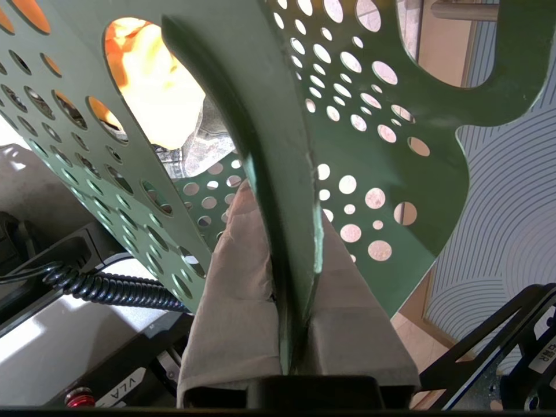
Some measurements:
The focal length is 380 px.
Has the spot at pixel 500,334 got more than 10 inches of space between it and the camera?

yes

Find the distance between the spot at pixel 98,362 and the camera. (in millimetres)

around 346 millimetres

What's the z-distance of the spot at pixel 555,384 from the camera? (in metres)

around 0.360 metres

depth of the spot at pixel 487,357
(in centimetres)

around 38.5 centimetres

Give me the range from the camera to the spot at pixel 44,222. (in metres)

around 0.487 metres

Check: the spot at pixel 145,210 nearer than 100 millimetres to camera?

no

